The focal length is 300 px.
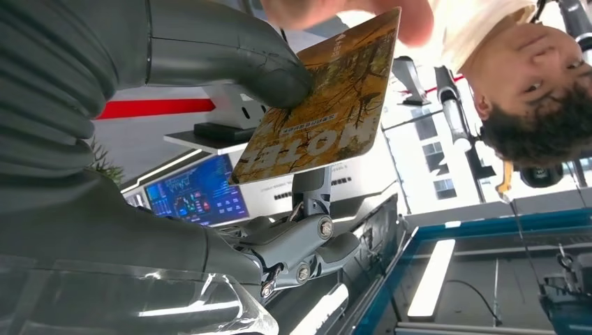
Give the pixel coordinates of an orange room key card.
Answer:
[328,104]

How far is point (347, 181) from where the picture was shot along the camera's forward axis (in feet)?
17.68

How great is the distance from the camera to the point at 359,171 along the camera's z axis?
5.24 m

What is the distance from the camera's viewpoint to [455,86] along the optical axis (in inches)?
64.33
